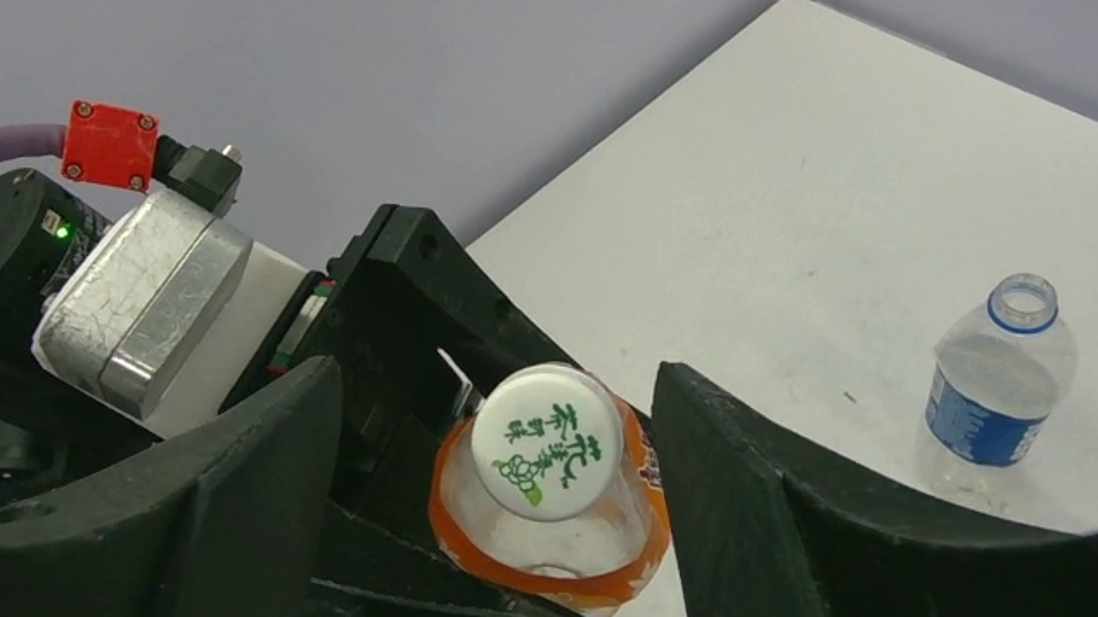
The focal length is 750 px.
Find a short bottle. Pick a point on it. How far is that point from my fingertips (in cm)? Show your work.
Where the fingertips would meet: pixel (494, 369), depth ≈ 14.9 cm
Short bottle: pixel (1007, 351), depth ≈ 39.5 cm
Forward = object depth - fingertip depth = 39.5 - 14.9 = 24.6 cm
Right of the fingertips ≈ 26.7 cm
Down from the fingertips ≈ 2.1 cm
Distance = √(forward² + right² + down²) = √(24.6² + 26.7² + 2.1²) = 36.4 cm
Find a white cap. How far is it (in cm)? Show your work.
Position in the image: (549, 420)
Edges: (504, 507), (590, 377)
Apparent size = √((590 - 504)² + (507 - 377)²) = 156 px
Actual size ≈ 3.2 cm
Distance = focal length · actual size / apparent size = 750 · 3.2 / 156 = 15.4 cm
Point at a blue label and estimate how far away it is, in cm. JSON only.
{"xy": [986, 434], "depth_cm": 45.7}
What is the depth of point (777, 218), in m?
0.72
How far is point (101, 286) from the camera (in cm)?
15.4
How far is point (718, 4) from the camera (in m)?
0.86
